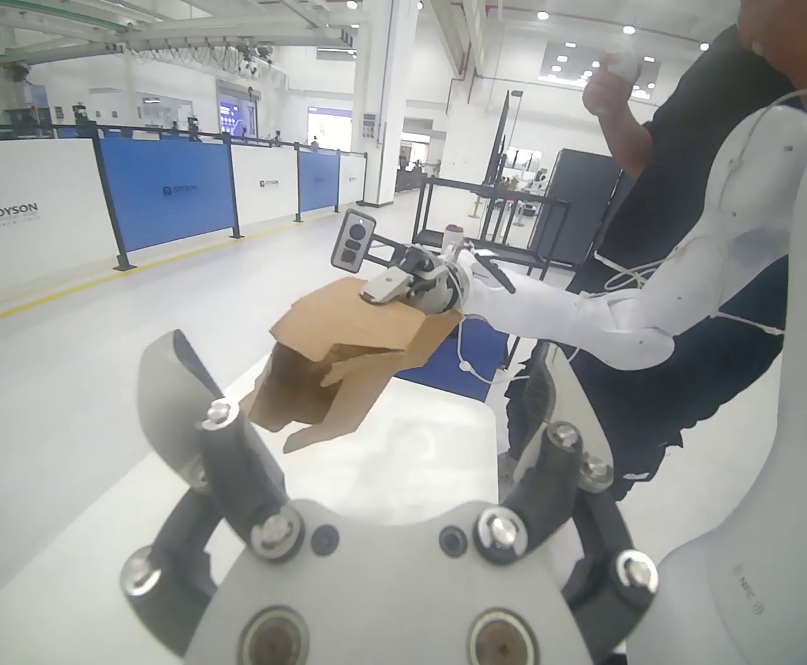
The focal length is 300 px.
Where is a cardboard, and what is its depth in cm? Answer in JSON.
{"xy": [340, 347], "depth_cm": 17.5}
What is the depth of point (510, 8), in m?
5.131
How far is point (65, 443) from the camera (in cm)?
118.3
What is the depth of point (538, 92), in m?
5.486
